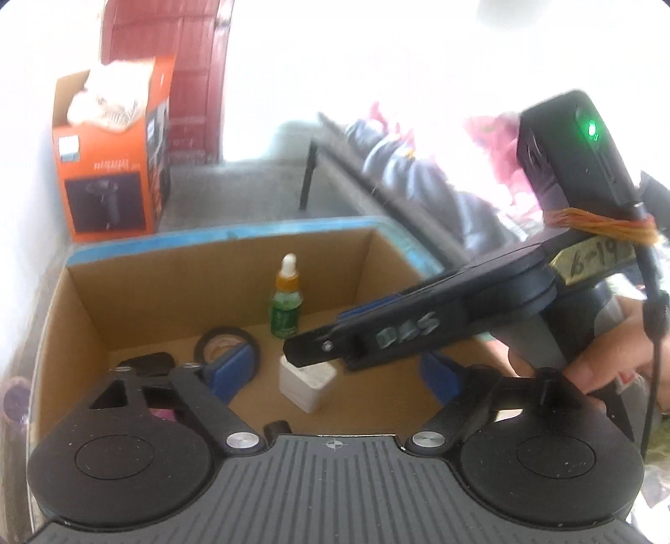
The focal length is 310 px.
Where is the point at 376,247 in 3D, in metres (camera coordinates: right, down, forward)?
(0.043, -0.030, 0.332)

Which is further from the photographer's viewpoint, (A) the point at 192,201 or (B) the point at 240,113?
(B) the point at 240,113

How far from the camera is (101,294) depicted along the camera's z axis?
21.8 centimetres

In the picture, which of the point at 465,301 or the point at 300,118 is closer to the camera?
the point at 465,301

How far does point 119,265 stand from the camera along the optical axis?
0.21 metres

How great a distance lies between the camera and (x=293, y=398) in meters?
0.26

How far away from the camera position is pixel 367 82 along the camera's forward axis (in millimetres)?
1775

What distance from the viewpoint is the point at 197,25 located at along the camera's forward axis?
3.873 feet

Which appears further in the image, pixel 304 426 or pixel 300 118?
pixel 300 118

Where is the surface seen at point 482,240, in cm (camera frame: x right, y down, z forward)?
(26.6, -6.3, 52.3)

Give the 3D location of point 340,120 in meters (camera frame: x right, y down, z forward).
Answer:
(0.016, -0.551, 1.018)

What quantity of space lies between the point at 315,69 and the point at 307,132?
430 millimetres

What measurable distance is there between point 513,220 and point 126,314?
64.5 cm

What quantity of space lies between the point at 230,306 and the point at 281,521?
0.908 feet

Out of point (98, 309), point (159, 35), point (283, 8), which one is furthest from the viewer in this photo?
point (283, 8)

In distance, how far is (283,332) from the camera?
12.61 inches

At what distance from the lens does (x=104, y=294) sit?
0.720ft

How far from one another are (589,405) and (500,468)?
0.04m

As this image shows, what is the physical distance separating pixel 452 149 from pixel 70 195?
1369 millimetres

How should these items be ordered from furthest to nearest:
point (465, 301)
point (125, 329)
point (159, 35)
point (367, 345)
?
point (159, 35), point (125, 329), point (367, 345), point (465, 301)

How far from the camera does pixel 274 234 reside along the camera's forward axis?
0.28 meters

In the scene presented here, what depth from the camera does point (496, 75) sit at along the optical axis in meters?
1.77

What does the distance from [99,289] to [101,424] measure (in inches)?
8.66
